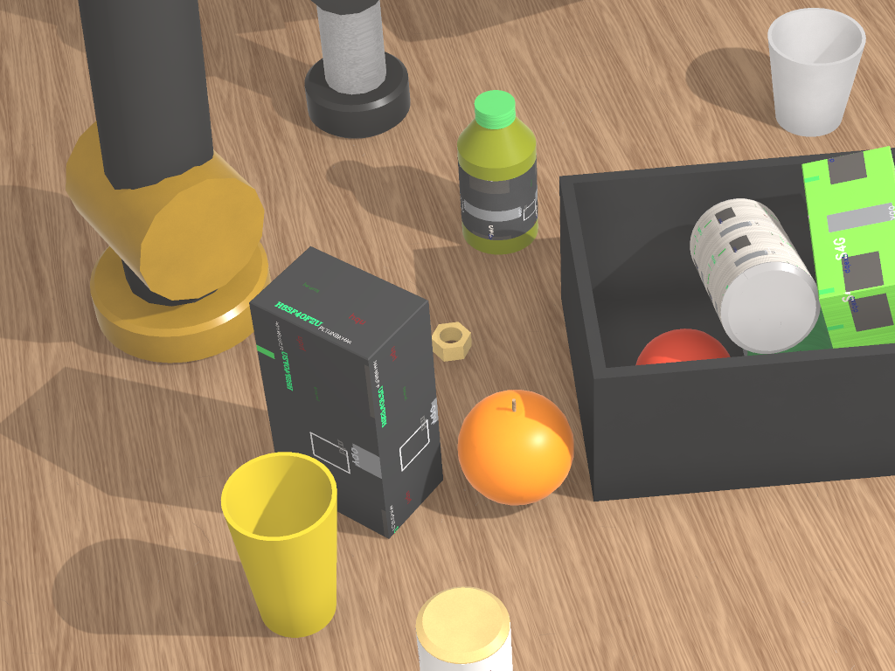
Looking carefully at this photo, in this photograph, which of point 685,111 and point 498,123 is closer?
point 498,123

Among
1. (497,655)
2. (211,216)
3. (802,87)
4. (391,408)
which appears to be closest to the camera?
(497,655)

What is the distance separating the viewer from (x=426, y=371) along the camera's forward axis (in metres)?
1.252

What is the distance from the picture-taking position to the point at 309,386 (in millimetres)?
1241

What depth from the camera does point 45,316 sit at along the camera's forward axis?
4.834ft

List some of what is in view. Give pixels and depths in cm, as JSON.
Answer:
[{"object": "cup", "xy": [813, 86], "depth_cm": 153.0}, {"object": "bottle", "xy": [497, 177], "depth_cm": 144.1}]

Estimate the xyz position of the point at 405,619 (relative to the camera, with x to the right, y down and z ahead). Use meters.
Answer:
(-0.027, 0.184, 1.254)

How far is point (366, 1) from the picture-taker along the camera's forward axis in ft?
4.971

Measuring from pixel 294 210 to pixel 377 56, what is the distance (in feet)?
0.477

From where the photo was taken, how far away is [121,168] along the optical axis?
1342 mm

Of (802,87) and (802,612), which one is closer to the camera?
(802,612)

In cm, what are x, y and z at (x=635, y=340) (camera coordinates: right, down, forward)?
(13.7, 0.4, 141.9)

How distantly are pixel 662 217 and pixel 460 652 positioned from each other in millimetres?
441

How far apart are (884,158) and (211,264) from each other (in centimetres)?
47.4

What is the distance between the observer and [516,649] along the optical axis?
48.55 inches

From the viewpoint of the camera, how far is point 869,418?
1276 millimetres

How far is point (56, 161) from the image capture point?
5.266 feet

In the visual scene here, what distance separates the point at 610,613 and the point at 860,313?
0.254 m
